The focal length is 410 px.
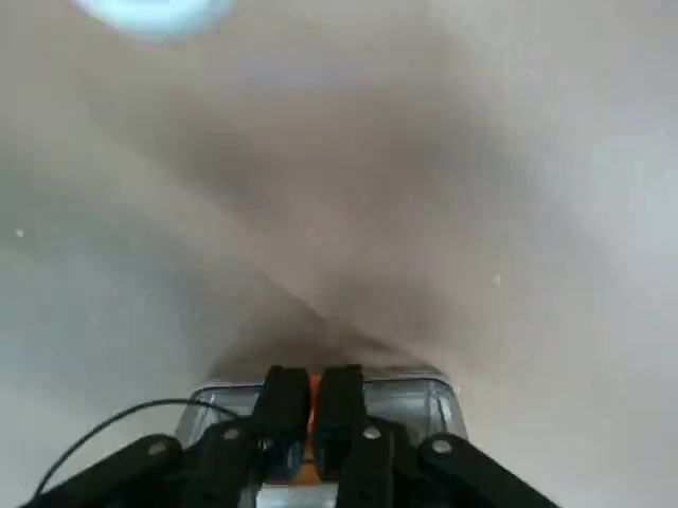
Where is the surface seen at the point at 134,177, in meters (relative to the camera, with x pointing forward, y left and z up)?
(0.146, 0.074, 0.029)

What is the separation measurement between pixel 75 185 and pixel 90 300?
5.5 centimetres

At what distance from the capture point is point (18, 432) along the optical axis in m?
0.232

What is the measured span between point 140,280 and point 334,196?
0.091 metres

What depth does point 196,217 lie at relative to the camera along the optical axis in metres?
0.154

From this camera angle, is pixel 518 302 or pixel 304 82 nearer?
pixel 304 82

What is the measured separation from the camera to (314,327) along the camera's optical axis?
18.2cm

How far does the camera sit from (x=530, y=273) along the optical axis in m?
0.163

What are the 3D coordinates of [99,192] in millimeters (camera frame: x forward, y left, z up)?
(149, 89, 24)

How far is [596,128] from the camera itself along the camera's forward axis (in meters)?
0.132

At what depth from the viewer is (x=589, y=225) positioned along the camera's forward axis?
15.0cm

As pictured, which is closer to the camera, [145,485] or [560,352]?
[145,485]

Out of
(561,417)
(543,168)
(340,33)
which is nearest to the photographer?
(340,33)

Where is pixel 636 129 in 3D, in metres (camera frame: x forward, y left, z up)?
(0.131, -0.095, 0.042)

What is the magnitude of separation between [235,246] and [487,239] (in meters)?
0.097

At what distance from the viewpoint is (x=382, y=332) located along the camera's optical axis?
18.2cm

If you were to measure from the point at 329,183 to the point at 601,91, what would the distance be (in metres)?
0.090

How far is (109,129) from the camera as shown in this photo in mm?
137

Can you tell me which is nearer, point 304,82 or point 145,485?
point 145,485

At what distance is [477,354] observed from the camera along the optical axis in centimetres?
18.7

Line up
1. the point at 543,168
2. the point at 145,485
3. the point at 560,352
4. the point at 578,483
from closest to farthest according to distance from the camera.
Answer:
the point at 145,485 < the point at 543,168 < the point at 560,352 < the point at 578,483

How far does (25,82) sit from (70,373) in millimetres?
140
